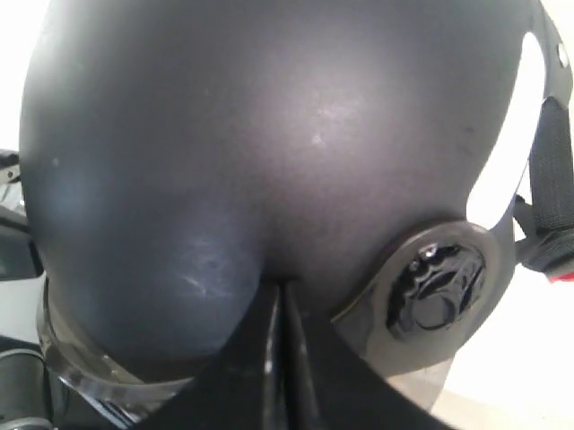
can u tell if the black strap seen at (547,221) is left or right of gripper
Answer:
right
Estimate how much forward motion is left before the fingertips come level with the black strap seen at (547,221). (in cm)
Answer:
approximately 8.6 cm
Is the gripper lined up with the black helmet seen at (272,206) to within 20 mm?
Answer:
no
